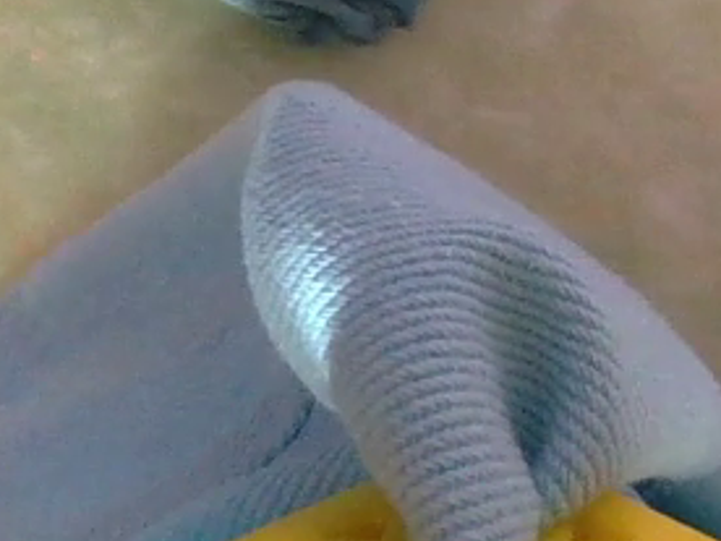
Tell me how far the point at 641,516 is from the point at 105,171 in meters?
0.294

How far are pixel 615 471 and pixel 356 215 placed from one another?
1.17 inches

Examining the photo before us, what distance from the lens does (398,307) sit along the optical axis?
0.263 feet

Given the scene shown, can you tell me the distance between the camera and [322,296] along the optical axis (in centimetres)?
8.4

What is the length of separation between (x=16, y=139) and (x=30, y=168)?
0.033 feet

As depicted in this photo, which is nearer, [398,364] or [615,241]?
[398,364]

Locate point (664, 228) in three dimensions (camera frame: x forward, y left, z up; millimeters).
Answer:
(446, -135, 18)

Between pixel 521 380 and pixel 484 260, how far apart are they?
10mm

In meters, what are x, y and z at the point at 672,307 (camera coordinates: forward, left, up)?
(0.446, -0.138, -0.016)

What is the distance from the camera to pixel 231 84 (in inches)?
14.52

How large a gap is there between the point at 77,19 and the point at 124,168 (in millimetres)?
52

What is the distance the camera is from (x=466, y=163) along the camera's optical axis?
16.02 inches

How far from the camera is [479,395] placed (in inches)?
3.09

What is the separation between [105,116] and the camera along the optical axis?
0.351 metres

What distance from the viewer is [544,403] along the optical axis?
8.4 cm

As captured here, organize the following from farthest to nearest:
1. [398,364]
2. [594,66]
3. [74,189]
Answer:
[594,66], [74,189], [398,364]

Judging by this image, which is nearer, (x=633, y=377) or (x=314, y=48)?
(x=633, y=377)

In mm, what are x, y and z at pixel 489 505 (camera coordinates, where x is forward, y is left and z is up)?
(74, -9, -16)

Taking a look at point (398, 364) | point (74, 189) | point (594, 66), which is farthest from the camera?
point (594, 66)

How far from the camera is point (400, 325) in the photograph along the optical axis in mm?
80

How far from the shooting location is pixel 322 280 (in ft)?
0.277

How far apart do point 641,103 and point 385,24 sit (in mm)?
140

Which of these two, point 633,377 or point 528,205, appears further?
point 528,205
